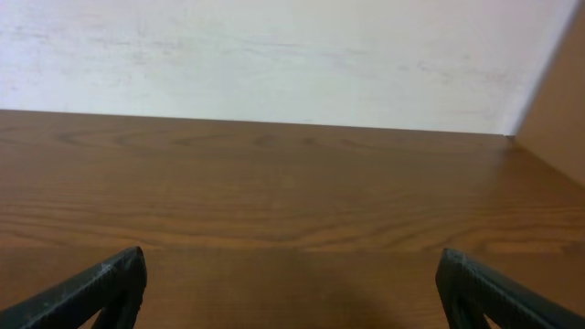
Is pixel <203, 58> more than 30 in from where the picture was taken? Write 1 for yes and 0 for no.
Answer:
0
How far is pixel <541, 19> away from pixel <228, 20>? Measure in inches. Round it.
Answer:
22
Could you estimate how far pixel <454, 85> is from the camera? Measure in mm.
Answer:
578
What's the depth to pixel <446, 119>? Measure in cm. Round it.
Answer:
61
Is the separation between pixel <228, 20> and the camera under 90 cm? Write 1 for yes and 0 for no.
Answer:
1
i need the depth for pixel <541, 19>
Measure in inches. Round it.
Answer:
21
